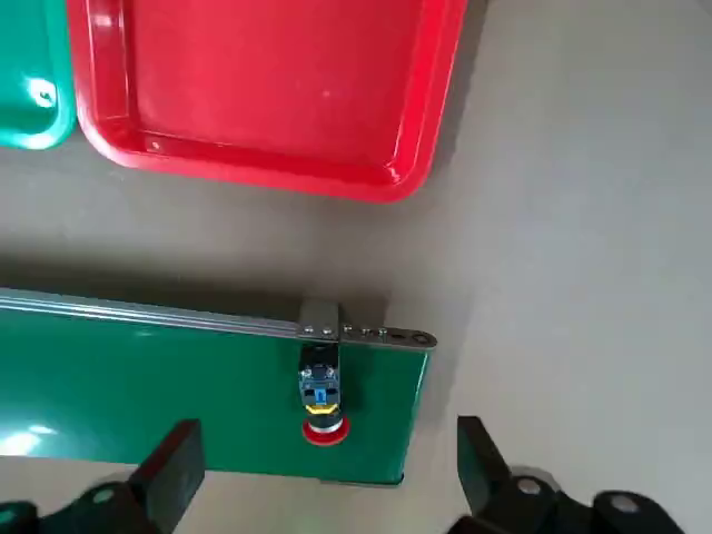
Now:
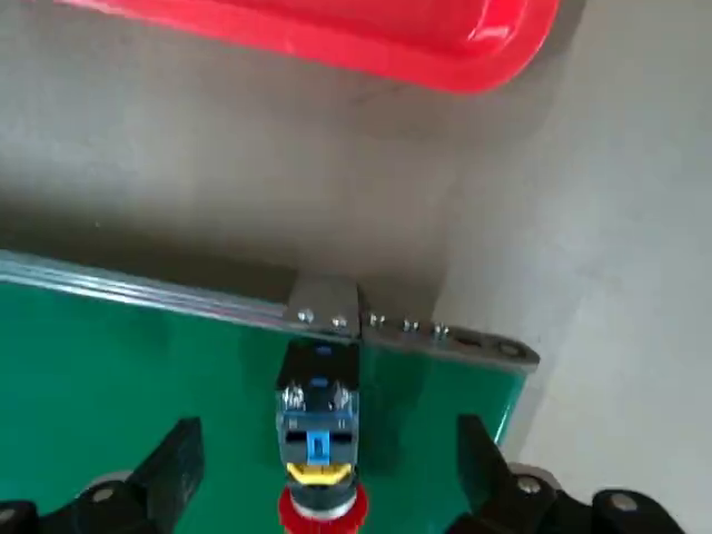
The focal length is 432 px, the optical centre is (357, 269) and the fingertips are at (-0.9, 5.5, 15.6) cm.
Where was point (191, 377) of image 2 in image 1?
[248, 366]
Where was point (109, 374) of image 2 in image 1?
[199, 366]
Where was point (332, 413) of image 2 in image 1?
[326, 379]
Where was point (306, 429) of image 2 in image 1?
[314, 388]
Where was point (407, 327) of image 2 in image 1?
[364, 332]
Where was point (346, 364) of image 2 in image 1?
[332, 355]
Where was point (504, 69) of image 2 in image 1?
[406, 191]
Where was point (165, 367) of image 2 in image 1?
[231, 361]
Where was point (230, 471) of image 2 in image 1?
[273, 414]
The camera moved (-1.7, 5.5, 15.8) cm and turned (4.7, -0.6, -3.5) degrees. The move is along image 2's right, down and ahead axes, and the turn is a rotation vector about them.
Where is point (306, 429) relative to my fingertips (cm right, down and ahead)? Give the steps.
Match in image 1: (314, 388)
Lens distortion: small
Without the rotation = (314, 388) rotated by (-4.7, 0.6, 3.5) degrees = (309, 424)
Parallax in y = 424 − 429 = -5 px, too small to triangulate
Depth by eye ≈ 15.4 cm
Right of the camera = (x − centre x) × depth ÷ focal length = (306 − 357) × 15.4 ÷ 432 = -1.8 cm
Down from the camera = (y − centre y) × depth ÷ focal length = (429 − 269) × 15.4 ÷ 432 = 5.7 cm
From the fingertips = (right, down, depth) − fingertips = (-1.8, 5.7, 15.4) − (-0.9, 5.5, 15.6) = (-0.9, 0.2, -0.2) cm
Between the fingers? yes
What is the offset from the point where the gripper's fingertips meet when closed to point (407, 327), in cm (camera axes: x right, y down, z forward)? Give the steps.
Match in image 1: (364, 332)
Lens distortion: small
Without the rotation = (364, 332) rotated by (-4.7, 0.6, 3.5) degrees = (364, 369)
Parallax in x = 364 − 407 = -43 px
Pixels from centre = 364 − 357 = 7 px
Depth = (focal length × move right − pixels from centre × move ahead) ÷ parallax = (432 × (-1.7) − 7 × 15.8) ÷ (-43) = (-734.4 − 110.6) ÷ (-43) = -845 ÷ (-43) = 19.7 cm
Right of the camera = (x − centre x) × depth ÷ focal length = (407 − 357) × 19.7 ÷ 432 = 2.3 cm
Down from the camera = (y − centre y) × depth ÷ focal length = (327 − 269) × 19.7 ÷ 432 = 2.6 cm
From the fingertips = (right, down, depth) − fingertips = (2.3, 2.6, 19.7) − (-0.9, 5.5, 15.6) = (3.2, -2.9, 4.1) cm
Between the fingers? no
